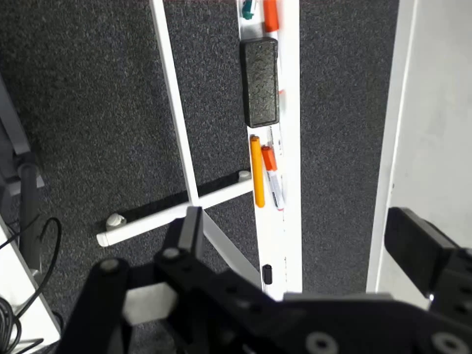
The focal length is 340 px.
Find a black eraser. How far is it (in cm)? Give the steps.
Position in the image: (262, 81)
Edges: (258, 38), (262, 126)
Apparent span = √((262 - 258)² + (126 - 38)²) = 88 px
True span ≈ 12.7 cm
Distance = focal length × true span / apparent span = 340 × 12.7 / 88 = 49.1 cm
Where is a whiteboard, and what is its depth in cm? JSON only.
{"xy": [467, 123], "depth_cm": 30.7}
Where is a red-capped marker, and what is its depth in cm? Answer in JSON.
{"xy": [273, 179], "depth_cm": 60.7}
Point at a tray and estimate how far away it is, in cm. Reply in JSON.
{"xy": [272, 231], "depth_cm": 67.4}
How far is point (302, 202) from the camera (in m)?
1.849
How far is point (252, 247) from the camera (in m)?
1.799
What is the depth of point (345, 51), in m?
1.594
